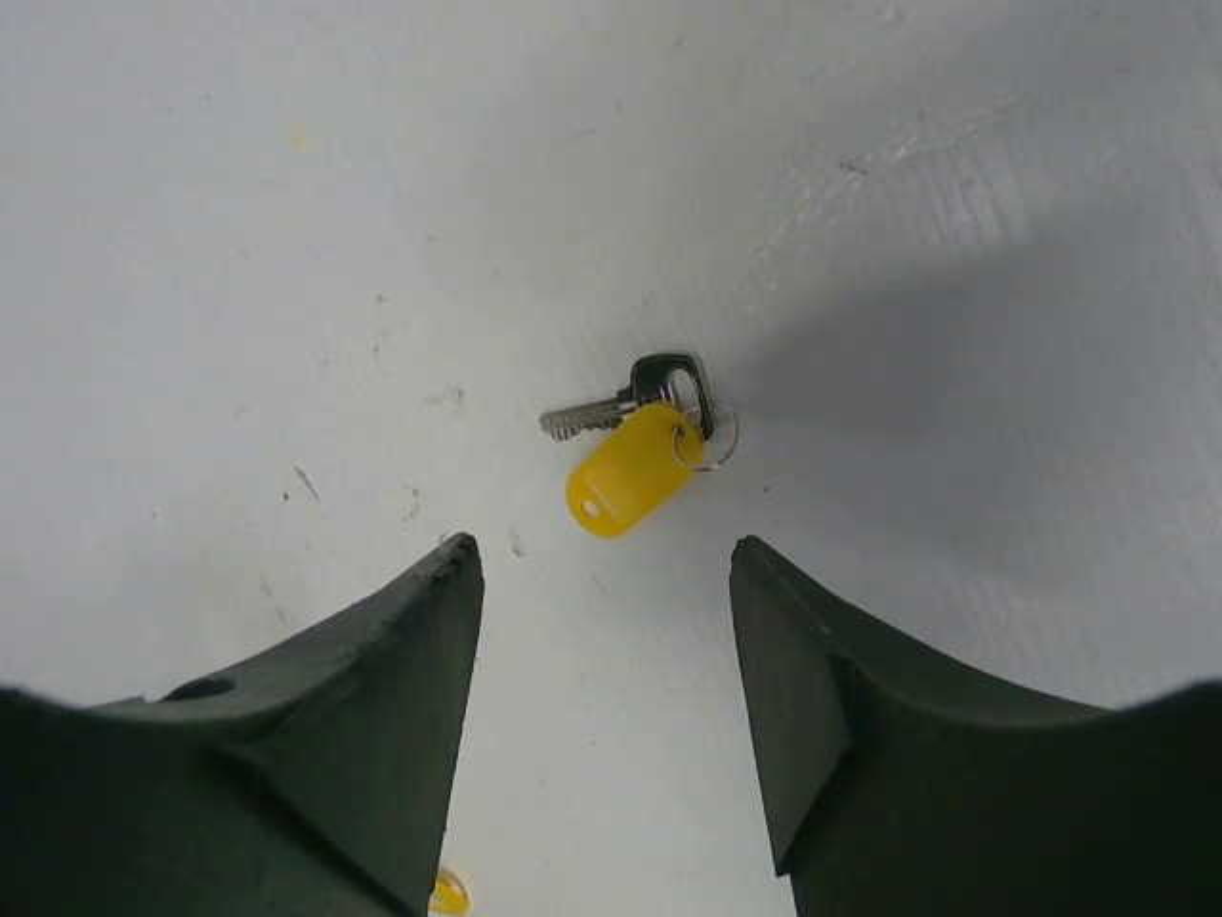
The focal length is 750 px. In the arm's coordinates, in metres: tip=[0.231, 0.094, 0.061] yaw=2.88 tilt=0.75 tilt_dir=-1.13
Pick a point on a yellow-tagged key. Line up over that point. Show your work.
Yellow-tagged key: at (631, 476)
Spot straight below the gripper: (703, 483)
Offset right in the picture: about -0.020 m
Offset up in the picture: about -0.002 m
Picture right, in the arm's axes = (cos(yaw), sin(yaw)) = (cos(2.88), sin(2.88)) = (-0.966, 0.259)
Picture up, in the arm's axes = (-sin(yaw), cos(yaw)) = (-0.259, -0.966)
Move = offset right * picture right + offset up * picture up = -0.020 * (-0.966, 0.259) + (-0.002) * (-0.259, -0.966) = (0.020, -0.003) m
Goal = tip + move = (0.231, 0.094) + (0.020, -0.003) = (0.251, 0.091) m
Distance to move = sqrt(0.020^2 + (-0.003)^2) = 0.02022 m
Lined up before the move (within 0.02 m)? 0.02022 >= 0.02, so no
